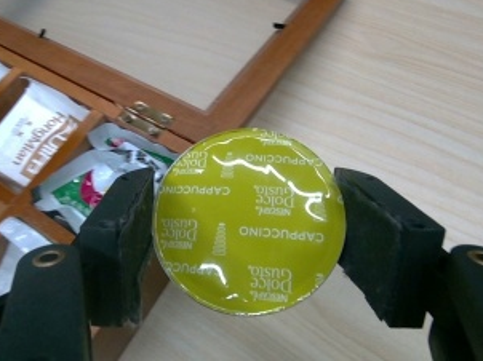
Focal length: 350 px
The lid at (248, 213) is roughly 5 centimeters across.
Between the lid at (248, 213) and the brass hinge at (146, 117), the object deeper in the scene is the brass hinge.
